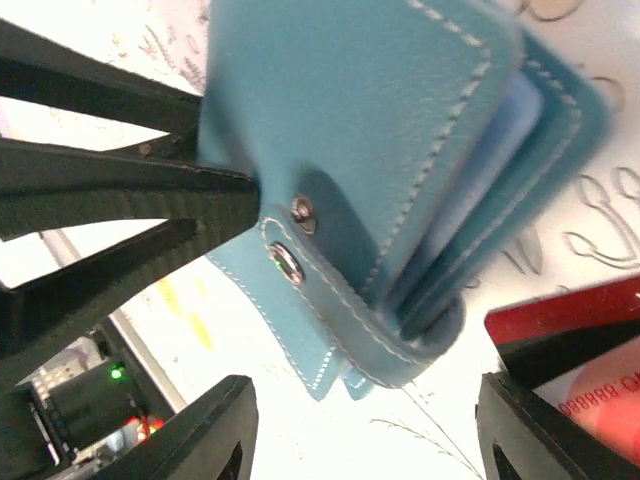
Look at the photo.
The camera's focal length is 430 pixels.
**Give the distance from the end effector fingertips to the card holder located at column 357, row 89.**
0.065 m

